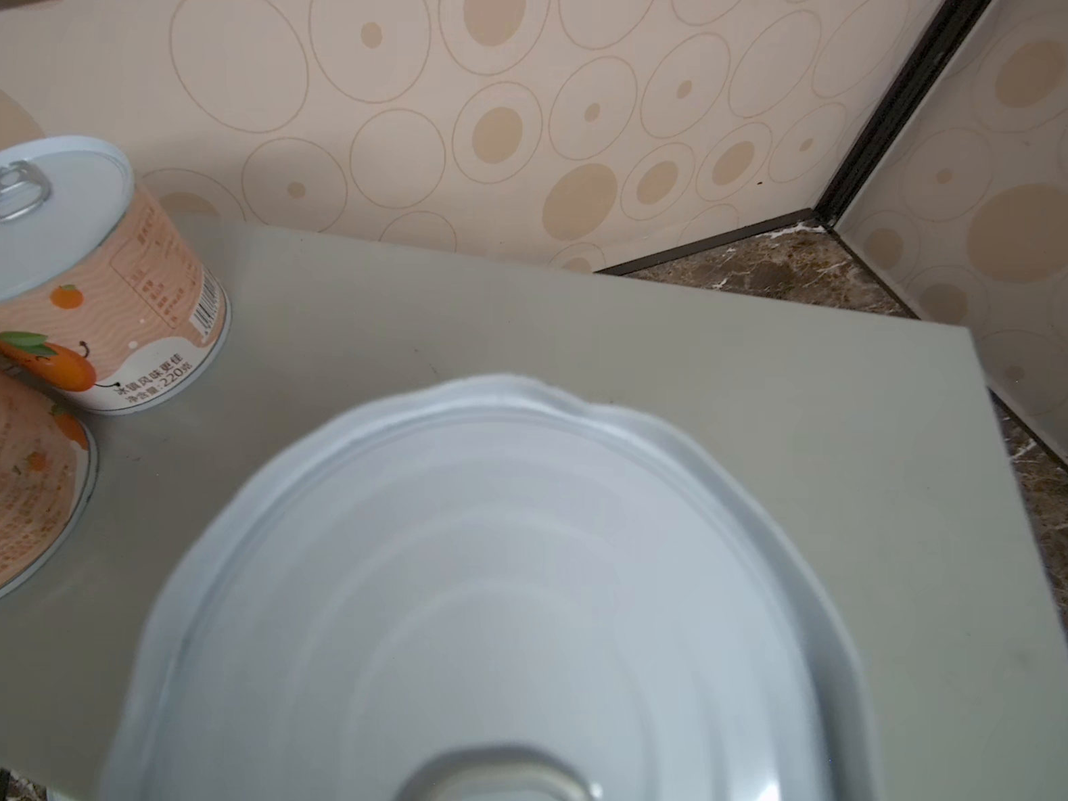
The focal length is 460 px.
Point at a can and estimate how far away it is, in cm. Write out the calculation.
Location: (39, 249)
Edge pixels: (14, 360), (131, 169)
Size in the image = sqrt((131 - 14)^2 + (360 - 169)^2) = 224 px
True size ≈ 7.0 cm
Depth = focal length * true size / size in the image = 460 * 7.0 / 224 = 14.4 cm
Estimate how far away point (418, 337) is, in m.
0.19
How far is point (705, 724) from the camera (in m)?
0.10
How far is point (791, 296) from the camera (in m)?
0.63
